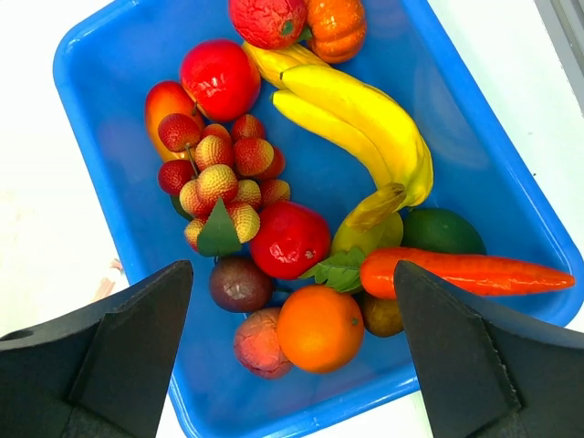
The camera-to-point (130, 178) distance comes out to 32.9cm.
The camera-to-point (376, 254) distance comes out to 29.7cm.
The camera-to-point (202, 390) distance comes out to 28.7cm.
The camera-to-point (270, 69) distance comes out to 36.8cm.
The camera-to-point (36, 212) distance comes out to 45.5cm.
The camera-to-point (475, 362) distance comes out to 8.3cm.
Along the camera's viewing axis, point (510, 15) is 37.3cm out.
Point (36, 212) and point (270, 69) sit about 35.0cm from each other.
